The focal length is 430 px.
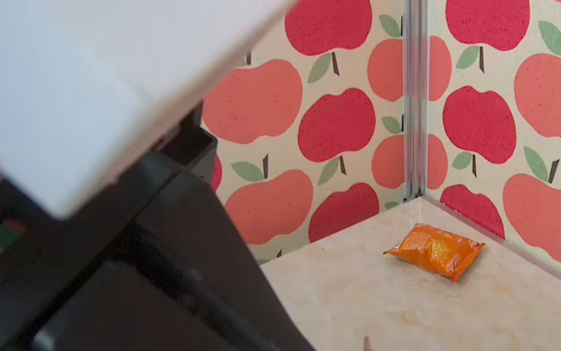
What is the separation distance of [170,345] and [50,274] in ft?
0.091

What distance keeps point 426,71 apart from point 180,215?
0.865 m

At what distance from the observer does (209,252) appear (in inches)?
4.48

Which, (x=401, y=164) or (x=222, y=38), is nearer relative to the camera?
(x=222, y=38)

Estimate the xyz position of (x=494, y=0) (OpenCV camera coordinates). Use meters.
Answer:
(0.371, -0.284, 0.681)

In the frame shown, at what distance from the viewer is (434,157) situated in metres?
0.925

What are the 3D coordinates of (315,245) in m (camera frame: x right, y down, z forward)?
(0.078, 0.126, 0.848)

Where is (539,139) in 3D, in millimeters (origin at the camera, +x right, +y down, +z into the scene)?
(443, -57, 663)

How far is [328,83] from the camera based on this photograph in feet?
2.740

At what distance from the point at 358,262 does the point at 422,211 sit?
21.0 cm

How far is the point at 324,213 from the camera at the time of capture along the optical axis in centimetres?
93.2

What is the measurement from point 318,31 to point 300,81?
9.2 centimetres

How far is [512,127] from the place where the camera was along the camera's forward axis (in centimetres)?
70.7

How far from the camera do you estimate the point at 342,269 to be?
2.533 ft

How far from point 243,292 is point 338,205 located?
838 millimetres

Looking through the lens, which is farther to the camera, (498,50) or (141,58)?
(498,50)

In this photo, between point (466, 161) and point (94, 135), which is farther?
point (466, 161)

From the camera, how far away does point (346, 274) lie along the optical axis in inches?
29.75

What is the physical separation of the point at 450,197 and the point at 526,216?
7.71 inches

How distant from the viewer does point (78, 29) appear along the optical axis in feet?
0.133

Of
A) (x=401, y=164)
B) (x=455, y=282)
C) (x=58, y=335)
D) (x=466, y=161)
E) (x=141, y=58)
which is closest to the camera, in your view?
(x=141, y=58)

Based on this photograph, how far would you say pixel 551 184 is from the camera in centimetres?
66.1

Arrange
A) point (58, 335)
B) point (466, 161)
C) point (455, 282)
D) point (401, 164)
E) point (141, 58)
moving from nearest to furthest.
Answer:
1. point (141, 58)
2. point (58, 335)
3. point (455, 282)
4. point (466, 161)
5. point (401, 164)
